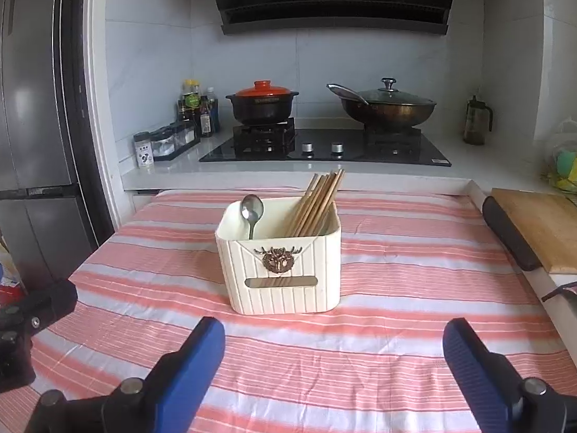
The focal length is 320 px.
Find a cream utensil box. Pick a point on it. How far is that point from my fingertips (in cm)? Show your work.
Where the fingertips would meet: pixel (335, 318), depth ≈ 12.9 cm
Cream utensil box: pixel (273, 275), depth ≈ 40.9 cm
Ahead = object depth - fingertip depth = 40.9 - 12.9 = 28.0 cm
Right of the fingertips ≈ -7.8 cm
Down from the fingertips ≈ 2.3 cm
Distance = √(ahead² + right² + down²) = √(28.0² + (-7.8)² + 2.3²) = 29.2 cm
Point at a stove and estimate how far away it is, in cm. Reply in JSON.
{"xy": [266, 141], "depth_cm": 102.0}
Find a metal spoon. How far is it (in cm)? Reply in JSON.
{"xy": [252, 205], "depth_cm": 48.0}
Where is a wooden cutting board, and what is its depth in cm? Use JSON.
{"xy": [567, 245], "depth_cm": 45.5}
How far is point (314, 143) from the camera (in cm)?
106.4
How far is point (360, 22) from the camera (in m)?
1.028
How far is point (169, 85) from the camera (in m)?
1.058
